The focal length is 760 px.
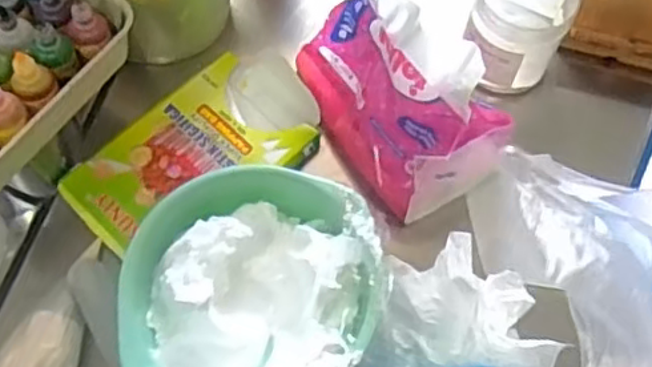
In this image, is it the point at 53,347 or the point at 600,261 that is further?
the point at 53,347

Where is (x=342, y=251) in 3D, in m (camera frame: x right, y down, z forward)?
(0.013, 0.051, 0.579)

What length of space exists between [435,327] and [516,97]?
0.26 m

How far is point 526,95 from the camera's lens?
0.71m

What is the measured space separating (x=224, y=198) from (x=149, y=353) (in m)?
0.13

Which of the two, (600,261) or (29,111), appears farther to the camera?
(29,111)

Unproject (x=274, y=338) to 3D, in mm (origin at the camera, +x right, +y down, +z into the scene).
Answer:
(-40, 123, 615)

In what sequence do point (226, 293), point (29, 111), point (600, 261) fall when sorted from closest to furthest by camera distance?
1. point (600, 261)
2. point (29, 111)
3. point (226, 293)

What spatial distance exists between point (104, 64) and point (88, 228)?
142mm

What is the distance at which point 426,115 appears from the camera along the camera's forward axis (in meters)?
0.61

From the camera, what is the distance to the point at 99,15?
57.2 centimetres

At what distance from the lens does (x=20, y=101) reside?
54.5 centimetres

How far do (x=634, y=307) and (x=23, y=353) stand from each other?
43.7 cm

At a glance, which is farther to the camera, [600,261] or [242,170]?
[242,170]

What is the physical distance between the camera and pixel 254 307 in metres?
0.61

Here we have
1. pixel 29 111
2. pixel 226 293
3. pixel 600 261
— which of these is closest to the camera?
pixel 600 261

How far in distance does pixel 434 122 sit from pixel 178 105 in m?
0.23

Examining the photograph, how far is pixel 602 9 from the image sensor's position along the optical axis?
2.308ft

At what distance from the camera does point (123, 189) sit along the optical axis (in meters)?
0.65

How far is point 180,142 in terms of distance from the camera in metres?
0.66

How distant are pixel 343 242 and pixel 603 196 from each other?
0.26 m

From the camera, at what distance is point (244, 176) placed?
23.42 inches

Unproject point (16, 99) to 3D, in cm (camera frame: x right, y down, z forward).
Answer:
(-21.9, -6.0, 54.2)
